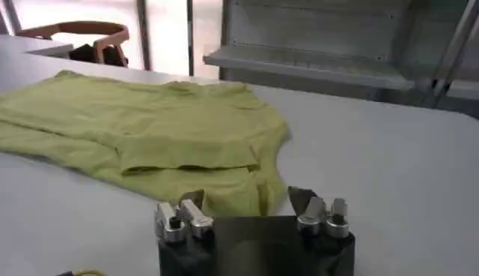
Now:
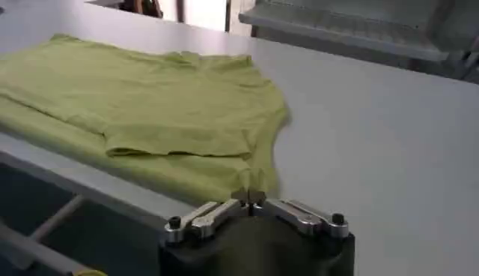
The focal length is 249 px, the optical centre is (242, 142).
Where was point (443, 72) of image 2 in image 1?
[413, 100]
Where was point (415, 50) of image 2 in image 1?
[383, 81]
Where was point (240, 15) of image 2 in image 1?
[205, 57]
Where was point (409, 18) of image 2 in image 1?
[370, 51]
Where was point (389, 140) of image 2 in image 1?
[390, 201]
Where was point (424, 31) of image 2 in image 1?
[386, 63]
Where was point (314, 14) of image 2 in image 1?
[279, 53]
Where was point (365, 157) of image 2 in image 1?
[366, 236]
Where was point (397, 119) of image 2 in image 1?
[392, 167]
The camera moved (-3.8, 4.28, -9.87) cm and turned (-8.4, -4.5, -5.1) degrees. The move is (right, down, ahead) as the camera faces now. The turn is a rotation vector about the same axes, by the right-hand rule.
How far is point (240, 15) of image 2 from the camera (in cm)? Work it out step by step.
In image 1: (205, 57)
Lens distortion: small
Corrected for the turn = (205, 57) rotated by (8.4, 4.5, 5.1) degrees = (233, 12)
Shift in x = 233 - 240 = -7 px, too small to triangulate
Estimated depth ≈ 117.6 cm
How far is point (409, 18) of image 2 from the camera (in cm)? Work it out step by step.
In image 1: (370, 51)
Lens distortion: small
Corrected for the turn = (370, 51) rotated by (8.4, 4.5, 5.1) degrees = (416, 16)
Shift in x = 416 - 409 = 7 px, too small to triangulate
Estimated depth ≈ 124.9 cm
